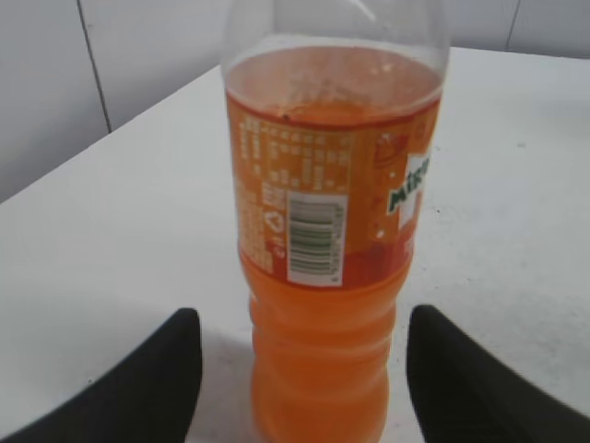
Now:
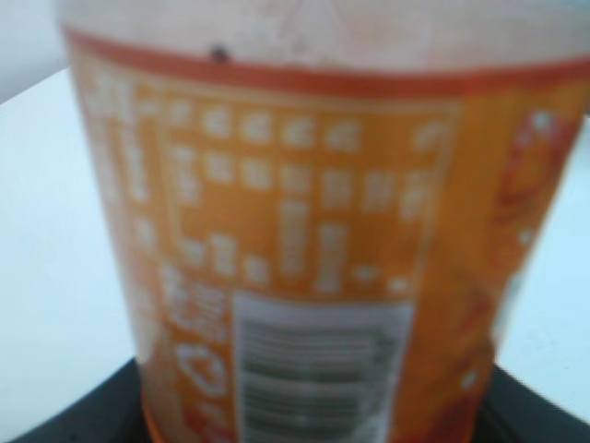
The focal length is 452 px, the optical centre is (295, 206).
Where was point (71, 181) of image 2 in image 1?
hidden
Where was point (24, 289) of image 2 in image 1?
hidden
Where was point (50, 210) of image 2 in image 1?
hidden
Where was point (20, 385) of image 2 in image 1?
hidden
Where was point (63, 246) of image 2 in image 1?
hidden
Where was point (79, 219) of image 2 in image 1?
hidden
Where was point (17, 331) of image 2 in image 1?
hidden
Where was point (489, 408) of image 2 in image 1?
on the gripper
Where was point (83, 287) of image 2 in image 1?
hidden
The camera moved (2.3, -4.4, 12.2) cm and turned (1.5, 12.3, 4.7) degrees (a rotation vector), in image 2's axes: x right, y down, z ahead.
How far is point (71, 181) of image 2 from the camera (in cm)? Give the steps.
Same point in image 1: hidden, so can't triangulate
Estimated depth ≈ 31.7 cm
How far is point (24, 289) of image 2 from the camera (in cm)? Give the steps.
Same point in image 1: hidden, so can't triangulate
Estimated depth ≈ 23.1 cm
